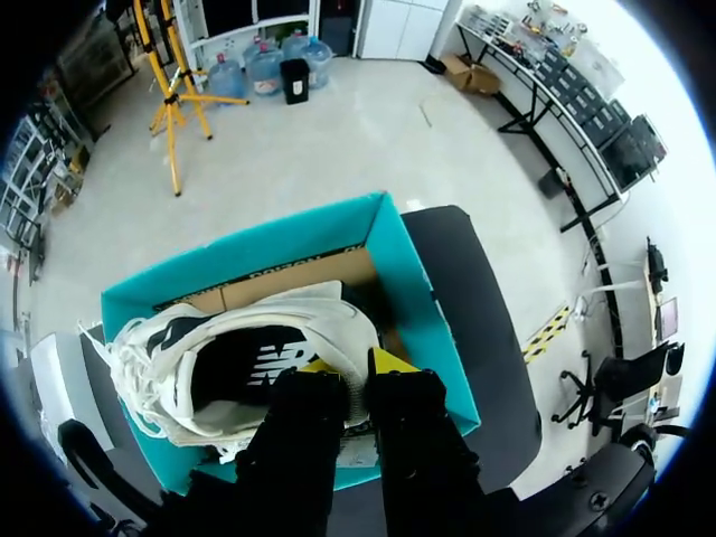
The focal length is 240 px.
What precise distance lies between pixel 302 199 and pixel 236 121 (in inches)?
37.65

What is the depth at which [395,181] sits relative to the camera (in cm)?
139.9

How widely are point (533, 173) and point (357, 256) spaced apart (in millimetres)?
2312

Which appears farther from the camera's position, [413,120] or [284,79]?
[413,120]

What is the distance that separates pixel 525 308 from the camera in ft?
4.230

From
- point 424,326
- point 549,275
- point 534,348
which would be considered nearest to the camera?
point 424,326

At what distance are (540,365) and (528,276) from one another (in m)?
0.644

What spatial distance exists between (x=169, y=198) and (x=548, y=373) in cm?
290.4

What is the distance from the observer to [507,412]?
0.344 metres

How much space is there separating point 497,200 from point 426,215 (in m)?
1.439

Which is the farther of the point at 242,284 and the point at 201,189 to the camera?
the point at 201,189

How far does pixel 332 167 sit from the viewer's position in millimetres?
1366

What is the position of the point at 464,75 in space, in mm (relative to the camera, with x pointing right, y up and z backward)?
(1082, 1941, -1682)

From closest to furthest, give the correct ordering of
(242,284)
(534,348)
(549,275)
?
(242,284) < (534,348) < (549,275)

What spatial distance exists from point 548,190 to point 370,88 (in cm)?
185.4

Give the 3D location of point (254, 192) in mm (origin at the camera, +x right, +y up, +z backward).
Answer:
(-616, 415, -1250)

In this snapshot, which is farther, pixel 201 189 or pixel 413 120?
pixel 413 120

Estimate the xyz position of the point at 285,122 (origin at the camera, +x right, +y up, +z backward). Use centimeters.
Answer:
(-53.3, 101.9, -143.2)

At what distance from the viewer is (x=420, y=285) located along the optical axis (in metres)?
0.246

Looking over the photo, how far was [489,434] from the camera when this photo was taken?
32.7cm

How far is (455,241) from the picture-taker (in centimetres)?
43.1

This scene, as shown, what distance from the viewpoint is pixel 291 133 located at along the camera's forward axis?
140.7 centimetres

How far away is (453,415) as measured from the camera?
23.6cm
